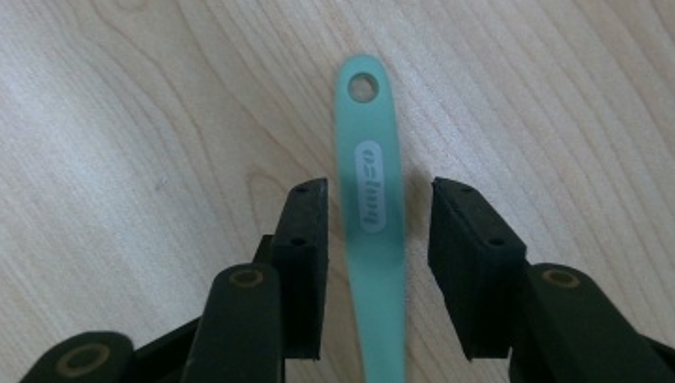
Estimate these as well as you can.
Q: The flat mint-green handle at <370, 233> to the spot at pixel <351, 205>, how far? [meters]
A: 0.009 m
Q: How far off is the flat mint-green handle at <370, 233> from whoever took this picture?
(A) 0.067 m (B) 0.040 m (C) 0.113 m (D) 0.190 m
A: C
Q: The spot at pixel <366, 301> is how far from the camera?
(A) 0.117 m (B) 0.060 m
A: A
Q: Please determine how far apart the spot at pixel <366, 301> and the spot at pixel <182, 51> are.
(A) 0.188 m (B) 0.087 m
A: B
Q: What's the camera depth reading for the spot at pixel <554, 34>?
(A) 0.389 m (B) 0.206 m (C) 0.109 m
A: C
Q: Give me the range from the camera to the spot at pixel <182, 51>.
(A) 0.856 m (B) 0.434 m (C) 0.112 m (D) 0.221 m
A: C
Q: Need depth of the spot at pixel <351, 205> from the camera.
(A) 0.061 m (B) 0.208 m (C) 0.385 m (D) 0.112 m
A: D
